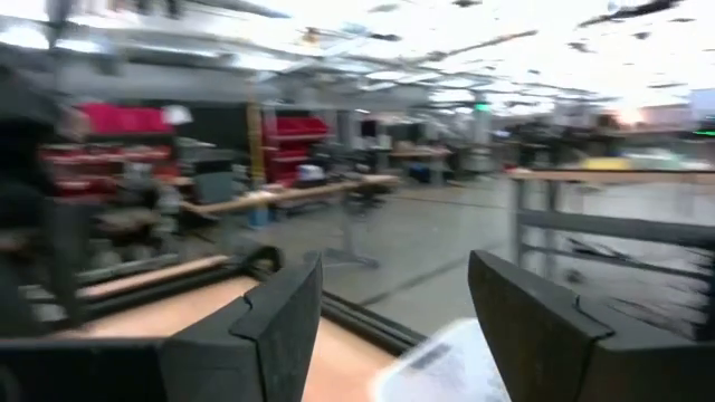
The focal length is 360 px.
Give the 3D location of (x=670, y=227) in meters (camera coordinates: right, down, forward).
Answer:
(1.654, 0.131, 1.893)

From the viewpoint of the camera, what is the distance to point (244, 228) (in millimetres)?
4684

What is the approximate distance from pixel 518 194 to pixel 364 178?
1.23 meters

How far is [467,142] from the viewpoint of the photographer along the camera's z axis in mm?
5641

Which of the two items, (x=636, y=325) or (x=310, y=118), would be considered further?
(x=310, y=118)

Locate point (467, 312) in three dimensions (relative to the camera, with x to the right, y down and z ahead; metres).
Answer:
(0.683, 0.690, 2.265)

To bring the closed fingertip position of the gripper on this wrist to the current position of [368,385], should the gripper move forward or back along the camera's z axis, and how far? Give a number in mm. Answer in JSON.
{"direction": "forward", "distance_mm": 274}

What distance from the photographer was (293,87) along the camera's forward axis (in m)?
5.58

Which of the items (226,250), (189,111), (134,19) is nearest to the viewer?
(226,250)

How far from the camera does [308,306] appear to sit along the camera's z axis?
86mm

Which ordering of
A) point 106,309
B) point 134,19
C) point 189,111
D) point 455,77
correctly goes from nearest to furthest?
point 106,309 < point 134,19 < point 189,111 < point 455,77

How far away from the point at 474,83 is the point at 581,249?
3.58 metres

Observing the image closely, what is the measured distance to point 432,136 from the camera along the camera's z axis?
18.692 feet

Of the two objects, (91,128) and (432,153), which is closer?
(91,128)

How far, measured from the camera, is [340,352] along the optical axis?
0.45m

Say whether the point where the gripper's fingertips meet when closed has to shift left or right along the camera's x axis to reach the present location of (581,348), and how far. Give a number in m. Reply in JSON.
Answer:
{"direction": "right", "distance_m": 0.027}

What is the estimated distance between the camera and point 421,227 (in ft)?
14.24

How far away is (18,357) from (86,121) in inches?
91.01

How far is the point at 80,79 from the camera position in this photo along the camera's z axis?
13.552 ft

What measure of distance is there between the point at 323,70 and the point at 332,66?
166mm

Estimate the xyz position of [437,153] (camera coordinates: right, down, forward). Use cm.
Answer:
(124.4, -77.9, 573.6)

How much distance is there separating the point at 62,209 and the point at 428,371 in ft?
0.96

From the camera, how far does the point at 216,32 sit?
460.3 cm

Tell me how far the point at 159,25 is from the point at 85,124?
121.34 inches

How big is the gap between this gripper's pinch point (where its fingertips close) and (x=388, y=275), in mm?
2912

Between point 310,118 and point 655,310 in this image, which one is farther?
point 310,118

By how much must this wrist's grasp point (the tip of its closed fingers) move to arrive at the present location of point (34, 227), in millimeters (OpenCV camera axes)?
(-216, -3, 117)
